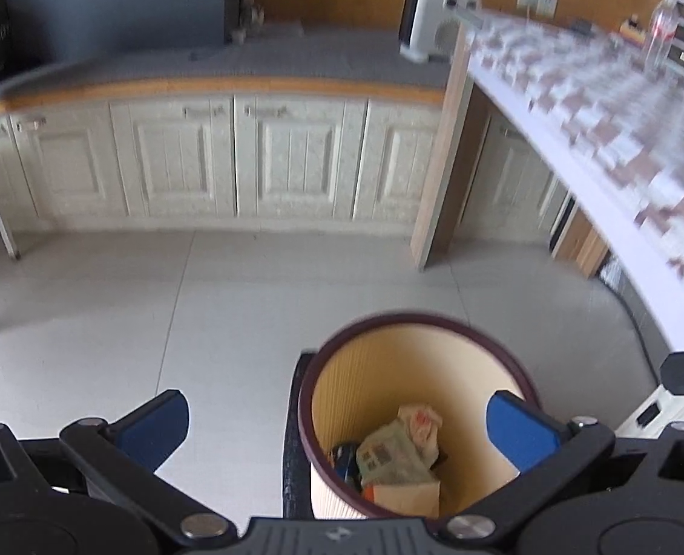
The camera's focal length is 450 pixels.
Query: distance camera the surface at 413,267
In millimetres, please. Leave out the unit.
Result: 1323
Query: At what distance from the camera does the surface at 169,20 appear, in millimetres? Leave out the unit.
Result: 1060
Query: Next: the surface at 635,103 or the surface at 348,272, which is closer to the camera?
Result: surface at 635,103
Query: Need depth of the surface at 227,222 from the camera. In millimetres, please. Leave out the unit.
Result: 1344
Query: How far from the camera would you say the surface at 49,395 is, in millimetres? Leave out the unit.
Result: 880
